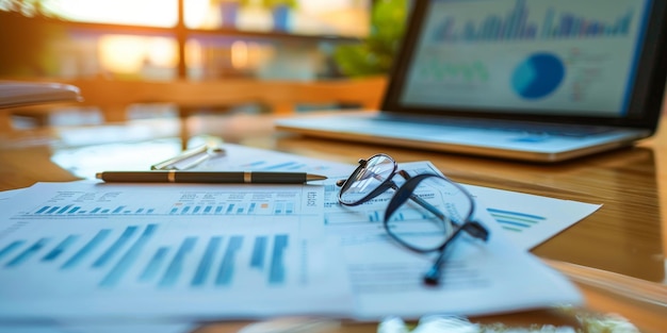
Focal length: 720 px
**Question:** Planning a pinch grasp: is the eyeglass lens at x=423, y=211 narrower than the 3 cm finger gap? Answer yes or no.
**Answer:** no

**Question:** Which has the lower depth value, the laptop keyboard or the document at x=500, y=202?
**Answer:** It's the document.

**Question:** I'm trying to tell which is farther from the camera, the pen or the eyeglasses.
**Answer:** The pen, by depth.

**Question:** The pen — real length in cm?
**Answer:** It measures roughly 15.3 cm.

